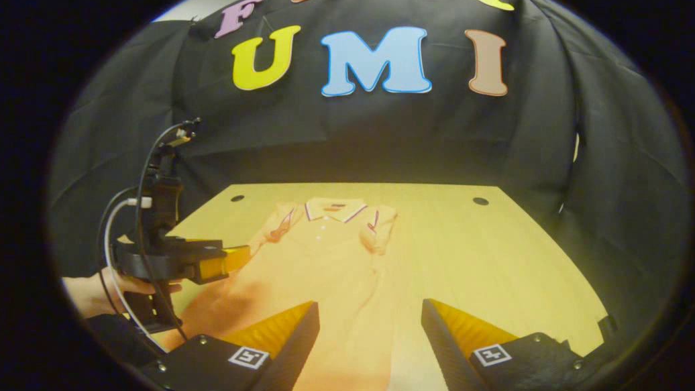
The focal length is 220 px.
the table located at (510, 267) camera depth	317 millimetres
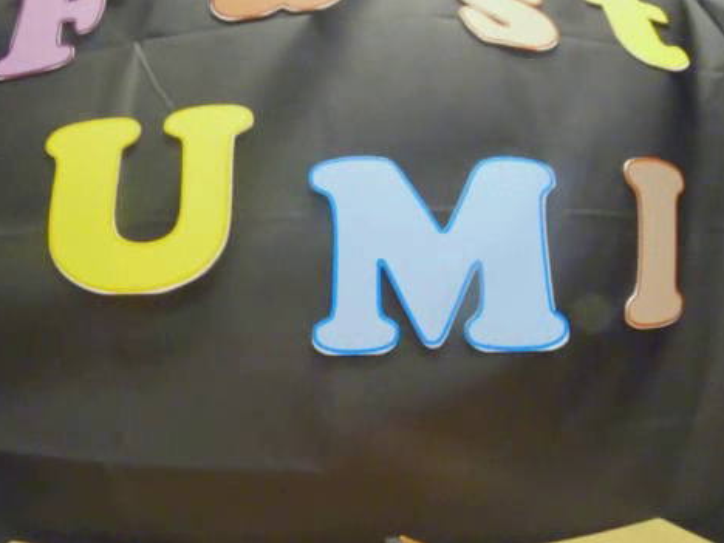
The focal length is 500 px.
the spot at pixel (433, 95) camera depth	802 millimetres
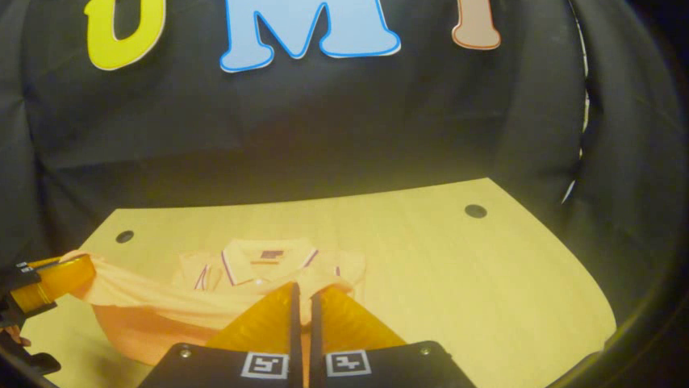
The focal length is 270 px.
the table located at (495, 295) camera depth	338 millimetres
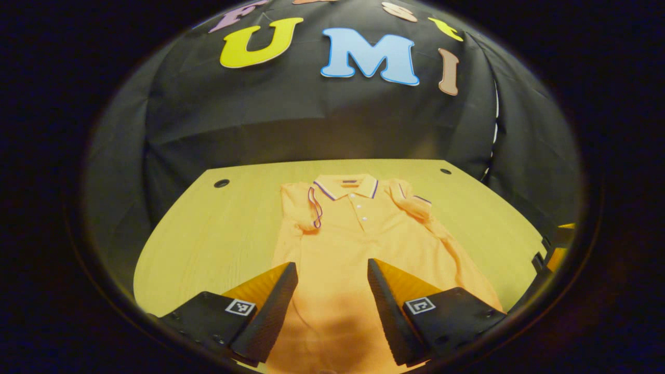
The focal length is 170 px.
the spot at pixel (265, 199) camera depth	405 millimetres
